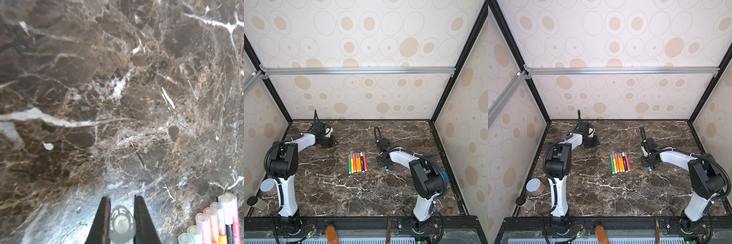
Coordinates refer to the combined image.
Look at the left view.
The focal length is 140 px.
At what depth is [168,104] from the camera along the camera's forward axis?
15.1cm

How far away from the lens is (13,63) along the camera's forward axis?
8.7cm

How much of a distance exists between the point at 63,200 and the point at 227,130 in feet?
0.748

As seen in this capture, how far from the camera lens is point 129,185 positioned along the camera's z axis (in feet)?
0.422

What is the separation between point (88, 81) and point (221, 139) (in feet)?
0.647

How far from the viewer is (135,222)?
0.228ft

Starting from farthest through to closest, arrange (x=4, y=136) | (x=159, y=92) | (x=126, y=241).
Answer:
(x=159, y=92) > (x=4, y=136) > (x=126, y=241)

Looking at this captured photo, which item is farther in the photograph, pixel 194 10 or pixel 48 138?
pixel 194 10

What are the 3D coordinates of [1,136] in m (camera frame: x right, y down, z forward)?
(-0.072, 0.008, 0.085)

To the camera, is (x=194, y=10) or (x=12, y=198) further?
(x=194, y=10)

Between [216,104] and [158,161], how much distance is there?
119mm

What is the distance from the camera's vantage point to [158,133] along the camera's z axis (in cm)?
14.5

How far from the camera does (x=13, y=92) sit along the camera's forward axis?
0.286 ft

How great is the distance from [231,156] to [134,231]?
0.730 ft

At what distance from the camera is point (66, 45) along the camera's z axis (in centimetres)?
10.1

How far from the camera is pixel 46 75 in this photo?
0.096 m

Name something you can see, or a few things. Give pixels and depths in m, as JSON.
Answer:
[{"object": "translucent pen cap", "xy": [122, 225], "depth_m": 0.068}]

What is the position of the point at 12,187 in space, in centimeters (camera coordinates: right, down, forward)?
(-6.8, 3.8, 8.8)
